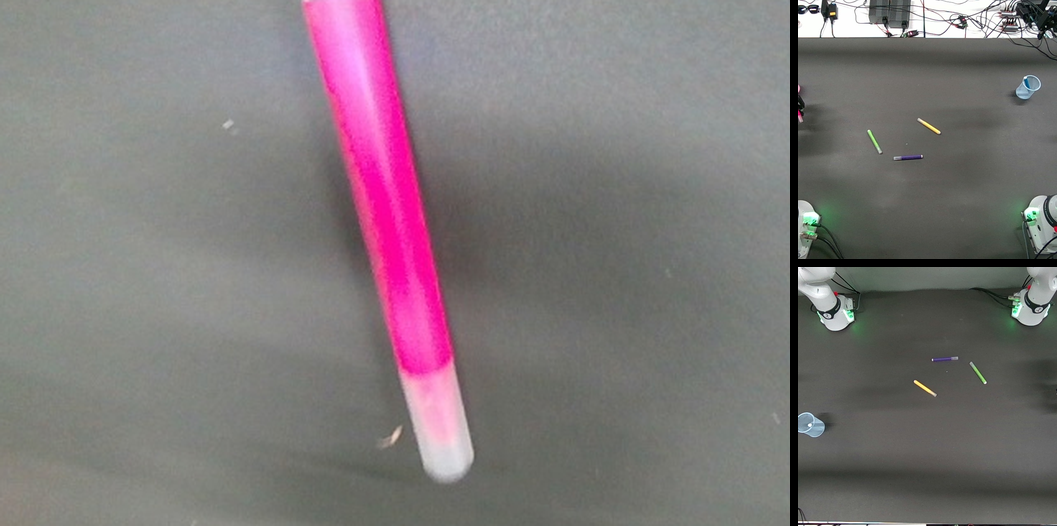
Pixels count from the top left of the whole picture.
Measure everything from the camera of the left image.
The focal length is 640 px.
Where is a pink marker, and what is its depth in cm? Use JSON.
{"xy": [392, 226], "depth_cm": 15.1}
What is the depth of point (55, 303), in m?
0.177
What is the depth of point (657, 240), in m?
0.166
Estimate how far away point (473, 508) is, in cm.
21.0
